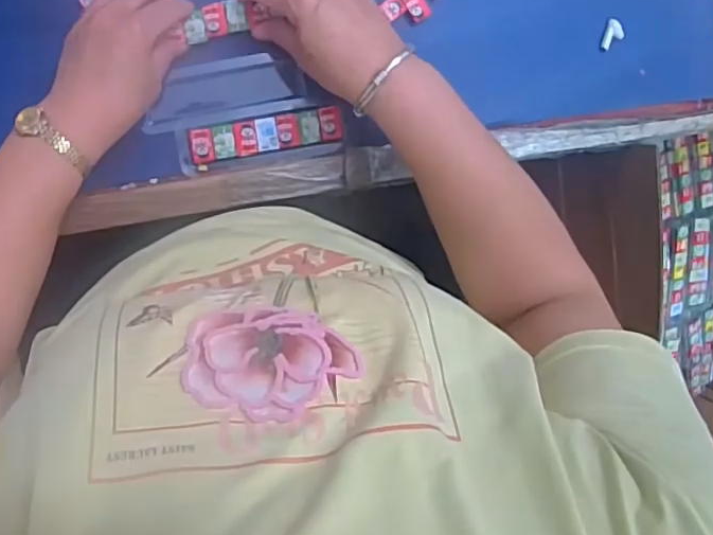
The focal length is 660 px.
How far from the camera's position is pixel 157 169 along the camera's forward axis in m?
0.50

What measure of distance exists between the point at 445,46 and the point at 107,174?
0.30 metres

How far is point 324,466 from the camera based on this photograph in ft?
0.78

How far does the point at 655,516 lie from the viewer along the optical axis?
0.22m

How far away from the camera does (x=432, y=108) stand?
42.6cm

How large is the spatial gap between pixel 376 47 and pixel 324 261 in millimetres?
150

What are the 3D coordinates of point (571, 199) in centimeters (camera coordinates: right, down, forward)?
(25.0, -6.9, 71.8)

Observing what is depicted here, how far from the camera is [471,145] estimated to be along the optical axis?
0.43 metres

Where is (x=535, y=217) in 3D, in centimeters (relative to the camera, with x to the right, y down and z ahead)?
(12.2, -3.0, 43.0)

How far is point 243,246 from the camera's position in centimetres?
39.7

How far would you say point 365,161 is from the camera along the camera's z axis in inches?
20.23

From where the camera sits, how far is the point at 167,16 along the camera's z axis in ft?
1.39

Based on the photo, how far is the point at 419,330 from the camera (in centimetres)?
29.8

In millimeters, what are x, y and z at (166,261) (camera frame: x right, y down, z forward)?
(-119, -3, 396)
